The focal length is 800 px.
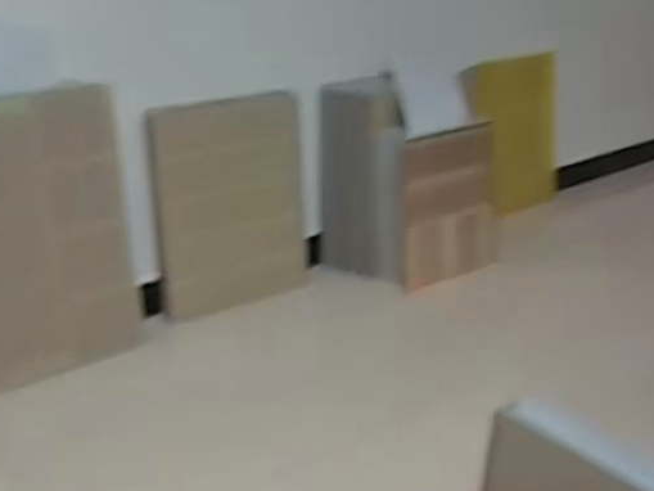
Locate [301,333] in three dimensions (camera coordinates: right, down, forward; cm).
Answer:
(-6.2, 21.1, 191.8)

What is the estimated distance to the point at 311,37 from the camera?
2.273m

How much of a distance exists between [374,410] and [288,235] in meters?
0.461

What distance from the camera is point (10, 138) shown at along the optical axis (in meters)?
1.547

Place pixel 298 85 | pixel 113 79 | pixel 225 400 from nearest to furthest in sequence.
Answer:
pixel 225 400 → pixel 113 79 → pixel 298 85

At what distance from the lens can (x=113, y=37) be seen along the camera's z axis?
200.4 cm

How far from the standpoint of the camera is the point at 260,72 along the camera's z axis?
222.3 cm

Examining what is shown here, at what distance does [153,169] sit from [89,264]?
0.249m

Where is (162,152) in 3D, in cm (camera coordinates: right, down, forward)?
(-35.9, -20.3, 173.6)

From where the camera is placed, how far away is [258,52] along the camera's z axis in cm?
220.8

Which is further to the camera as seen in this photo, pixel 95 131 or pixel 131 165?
pixel 131 165

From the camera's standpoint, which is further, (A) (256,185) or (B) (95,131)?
(A) (256,185)

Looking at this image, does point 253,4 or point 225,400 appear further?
point 253,4

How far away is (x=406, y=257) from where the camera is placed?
2049mm

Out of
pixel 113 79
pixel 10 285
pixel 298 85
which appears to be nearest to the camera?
pixel 10 285

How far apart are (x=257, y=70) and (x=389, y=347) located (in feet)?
2.863

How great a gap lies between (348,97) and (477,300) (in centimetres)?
58.4

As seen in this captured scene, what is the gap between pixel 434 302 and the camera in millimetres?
1877

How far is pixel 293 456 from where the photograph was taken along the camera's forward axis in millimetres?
1692

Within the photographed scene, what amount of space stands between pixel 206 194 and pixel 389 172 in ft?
1.556

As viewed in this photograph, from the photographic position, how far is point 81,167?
1.646 metres

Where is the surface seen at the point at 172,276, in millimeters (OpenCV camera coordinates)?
(-352, 72, 1815)

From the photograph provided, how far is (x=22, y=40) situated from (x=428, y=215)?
1.069 metres
